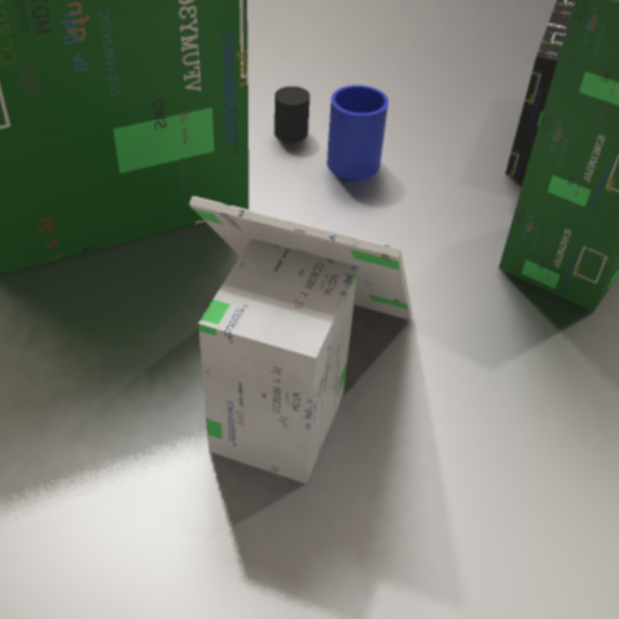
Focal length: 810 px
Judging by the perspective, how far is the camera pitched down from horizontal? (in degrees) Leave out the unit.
45
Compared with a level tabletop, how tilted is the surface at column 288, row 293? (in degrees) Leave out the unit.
0
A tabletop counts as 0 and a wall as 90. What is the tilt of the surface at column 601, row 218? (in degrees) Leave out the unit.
90
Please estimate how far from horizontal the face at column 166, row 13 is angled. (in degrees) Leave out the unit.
90
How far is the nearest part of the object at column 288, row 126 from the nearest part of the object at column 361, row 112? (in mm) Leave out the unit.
24
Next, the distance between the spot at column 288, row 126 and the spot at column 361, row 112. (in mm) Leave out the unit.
50
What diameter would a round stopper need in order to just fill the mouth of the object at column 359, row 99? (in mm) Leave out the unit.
31
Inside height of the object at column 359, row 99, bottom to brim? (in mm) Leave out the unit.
44
